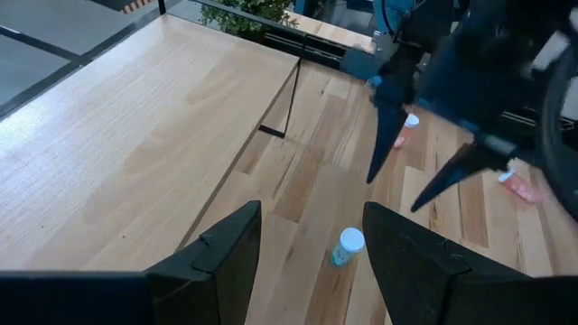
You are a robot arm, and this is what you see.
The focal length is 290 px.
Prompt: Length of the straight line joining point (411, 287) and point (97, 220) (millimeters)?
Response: 218 mm

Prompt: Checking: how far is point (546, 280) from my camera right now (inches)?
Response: 1.6 in

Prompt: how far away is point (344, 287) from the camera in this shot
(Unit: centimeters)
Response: 35.3 cm

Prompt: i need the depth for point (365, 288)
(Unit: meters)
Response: 0.355 m

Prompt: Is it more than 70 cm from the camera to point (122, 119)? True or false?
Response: False

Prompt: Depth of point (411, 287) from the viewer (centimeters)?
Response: 7.4 cm

